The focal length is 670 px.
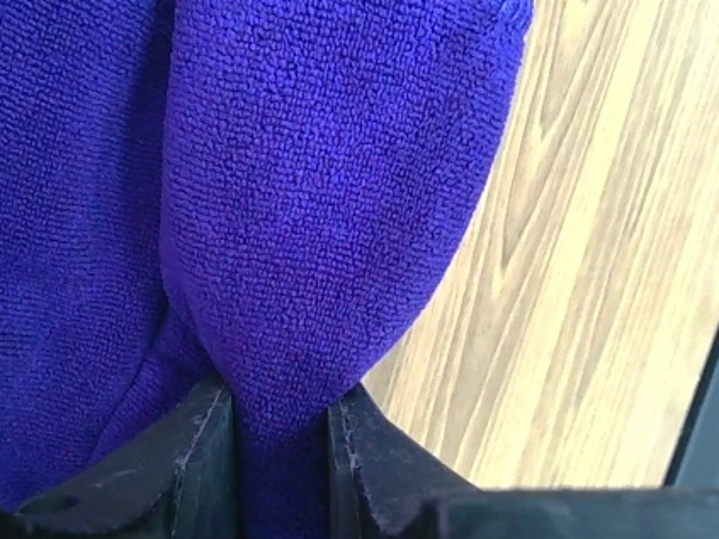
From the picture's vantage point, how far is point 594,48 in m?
0.23

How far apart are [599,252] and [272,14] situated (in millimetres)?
193

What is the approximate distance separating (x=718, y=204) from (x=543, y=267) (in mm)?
129

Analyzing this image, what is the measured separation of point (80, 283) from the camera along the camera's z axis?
12.3cm

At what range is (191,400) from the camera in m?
0.12

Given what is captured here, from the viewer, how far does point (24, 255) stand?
4.54 inches

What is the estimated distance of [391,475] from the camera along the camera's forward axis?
0.08 metres

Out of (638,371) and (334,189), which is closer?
(334,189)

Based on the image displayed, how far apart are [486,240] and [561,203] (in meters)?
0.04

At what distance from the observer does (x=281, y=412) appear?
117 millimetres

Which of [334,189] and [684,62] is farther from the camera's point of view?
[684,62]

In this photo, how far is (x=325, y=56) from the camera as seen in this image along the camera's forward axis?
0.348 feet

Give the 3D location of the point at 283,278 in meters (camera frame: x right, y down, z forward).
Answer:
(-0.013, 0.002, 0.112)

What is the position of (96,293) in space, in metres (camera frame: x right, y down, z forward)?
(-0.051, 0.005, 0.125)

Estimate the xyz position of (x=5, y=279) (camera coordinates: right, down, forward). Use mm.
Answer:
(-64, 2, 115)

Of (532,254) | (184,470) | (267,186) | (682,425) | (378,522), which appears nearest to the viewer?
(378,522)

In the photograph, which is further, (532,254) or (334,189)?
(532,254)

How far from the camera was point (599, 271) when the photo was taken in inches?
10.45

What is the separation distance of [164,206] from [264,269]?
0.88 inches

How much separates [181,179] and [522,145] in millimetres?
137

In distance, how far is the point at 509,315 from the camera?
9.22 inches

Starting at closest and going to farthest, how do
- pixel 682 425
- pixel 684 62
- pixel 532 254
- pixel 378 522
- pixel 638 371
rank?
1. pixel 378 522
2. pixel 532 254
3. pixel 684 62
4. pixel 638 371
5. pixel 682 425
